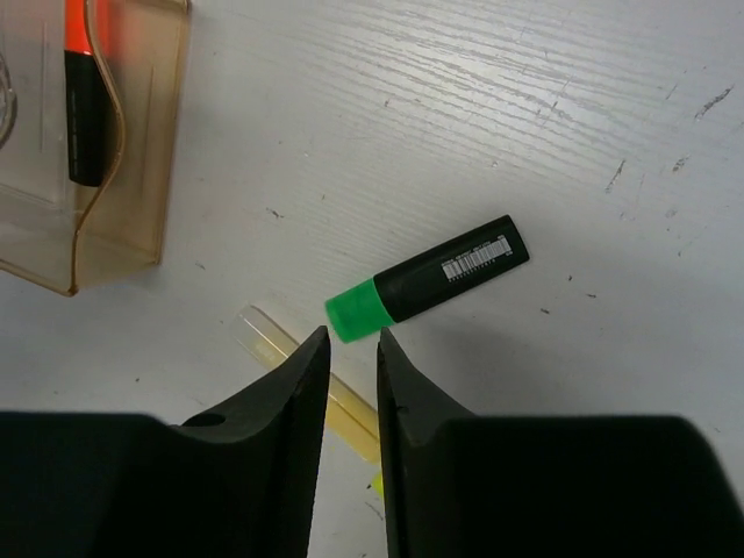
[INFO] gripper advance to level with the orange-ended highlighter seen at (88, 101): 15.9 centimeters.
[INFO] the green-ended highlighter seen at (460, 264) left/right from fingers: 4.8 centimeters to the right.
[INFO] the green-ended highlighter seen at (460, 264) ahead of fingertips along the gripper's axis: 6.3 centimeters.
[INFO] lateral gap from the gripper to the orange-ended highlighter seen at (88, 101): 15.5 centimeters to the left.
